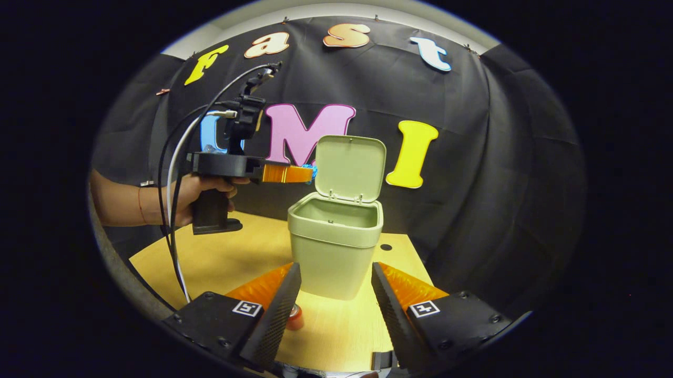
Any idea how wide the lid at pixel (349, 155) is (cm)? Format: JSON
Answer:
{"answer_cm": 18.3}
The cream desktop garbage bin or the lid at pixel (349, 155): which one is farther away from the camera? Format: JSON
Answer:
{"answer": "cream desktop garbage bin"}
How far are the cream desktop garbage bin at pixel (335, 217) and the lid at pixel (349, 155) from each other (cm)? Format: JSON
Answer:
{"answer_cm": 21.6}
